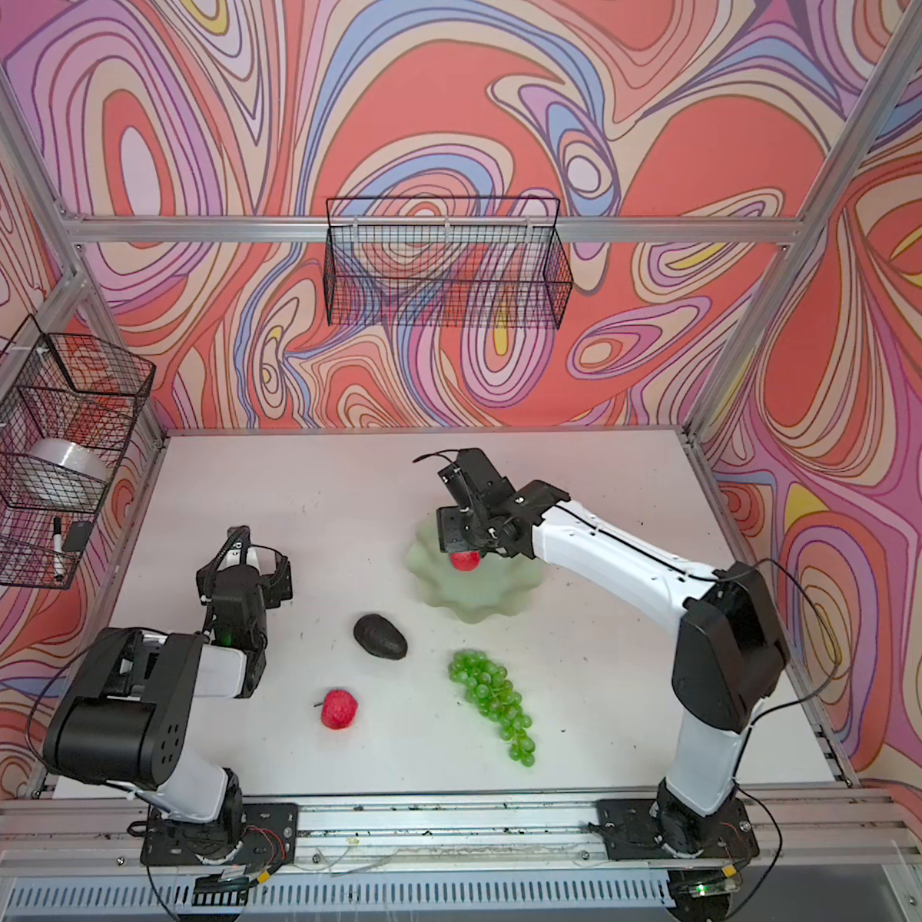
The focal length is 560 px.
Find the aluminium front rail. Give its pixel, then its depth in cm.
(23, 831), 75.7 cm
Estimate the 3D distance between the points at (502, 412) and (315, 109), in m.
0.68
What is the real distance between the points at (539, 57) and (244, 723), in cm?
105.4
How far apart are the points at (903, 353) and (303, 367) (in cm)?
96.6
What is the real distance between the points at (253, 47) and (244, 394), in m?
0.61
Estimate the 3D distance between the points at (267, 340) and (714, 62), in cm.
82.8
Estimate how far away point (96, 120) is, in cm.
80.7
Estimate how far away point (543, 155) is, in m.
0.87
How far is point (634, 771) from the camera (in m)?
0.83
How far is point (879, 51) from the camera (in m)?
0.76
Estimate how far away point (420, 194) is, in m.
0.91
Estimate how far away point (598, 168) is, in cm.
88.5
